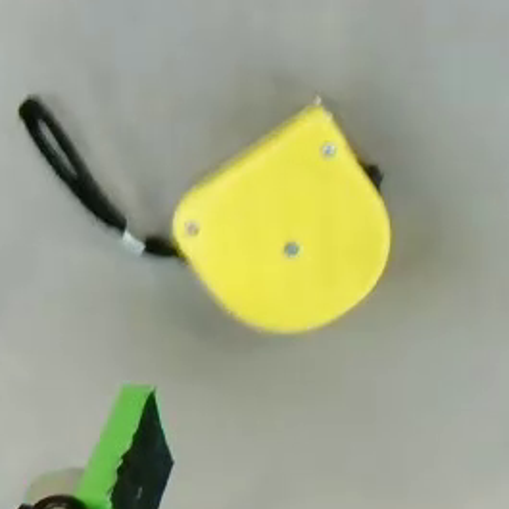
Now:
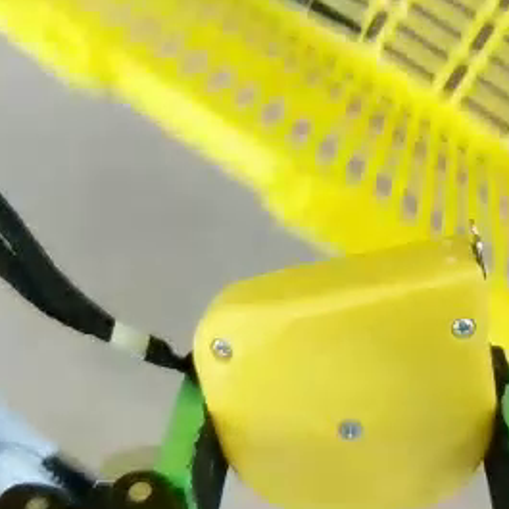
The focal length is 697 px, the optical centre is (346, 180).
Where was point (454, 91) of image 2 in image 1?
out of view
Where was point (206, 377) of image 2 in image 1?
moved
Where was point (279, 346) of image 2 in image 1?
moved
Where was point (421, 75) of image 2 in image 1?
out of view
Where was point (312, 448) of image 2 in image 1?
moved
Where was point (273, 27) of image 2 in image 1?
out of view
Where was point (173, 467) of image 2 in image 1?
on the gripper
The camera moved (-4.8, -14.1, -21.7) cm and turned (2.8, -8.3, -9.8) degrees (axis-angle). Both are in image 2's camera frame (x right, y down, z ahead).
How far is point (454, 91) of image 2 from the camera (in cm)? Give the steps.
Same point in image 1: out of view, so can't triangulate
Estimated depth ≈ 38.6 cm
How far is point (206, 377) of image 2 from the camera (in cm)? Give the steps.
Same point in image 1: it moved, so can't triangulate
Estimated depth ≈ 12.0 cm
